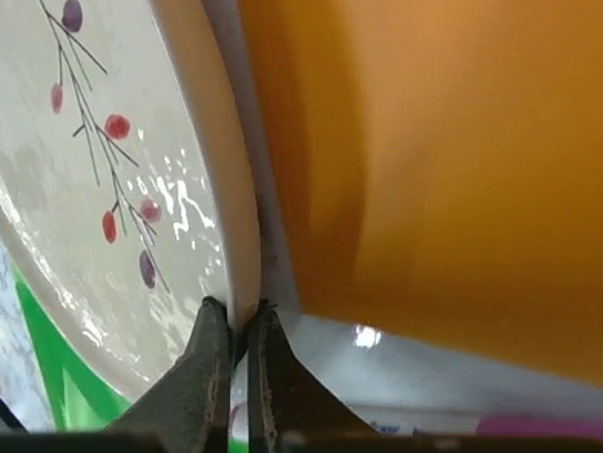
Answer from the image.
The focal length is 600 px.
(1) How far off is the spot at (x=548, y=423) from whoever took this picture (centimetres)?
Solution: The camera is 11.6cm from the spot at (x=548, y=423).
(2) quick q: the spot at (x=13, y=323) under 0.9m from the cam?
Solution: yep
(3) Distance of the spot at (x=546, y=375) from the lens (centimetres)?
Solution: Close to 11.1cm.
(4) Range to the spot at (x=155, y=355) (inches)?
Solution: About 7.9in from the camera.
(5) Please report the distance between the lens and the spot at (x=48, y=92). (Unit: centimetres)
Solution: Somewhere near 18.5cm.
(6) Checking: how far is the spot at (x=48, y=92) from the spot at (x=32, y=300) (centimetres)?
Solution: Roughly 14.3cm.
